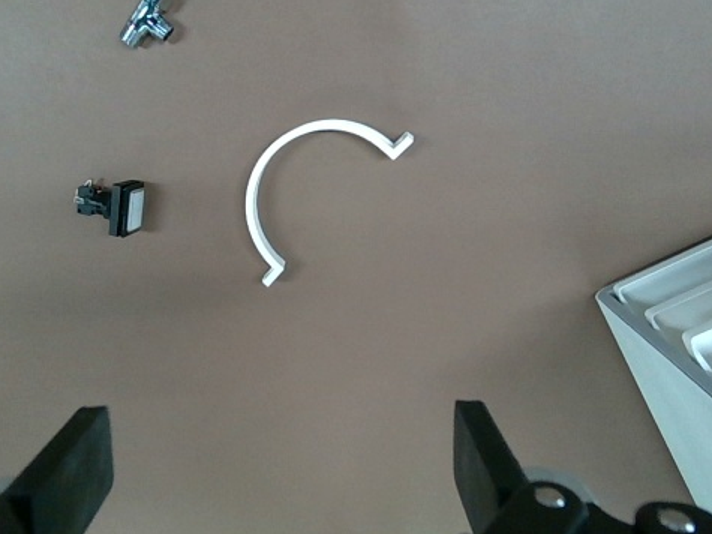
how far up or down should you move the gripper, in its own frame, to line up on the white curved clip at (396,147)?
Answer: up: 73 mm
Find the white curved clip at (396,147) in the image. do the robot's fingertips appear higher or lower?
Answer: lower
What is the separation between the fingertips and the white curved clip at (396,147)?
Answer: about 393 mm
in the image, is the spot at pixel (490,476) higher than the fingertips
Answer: no
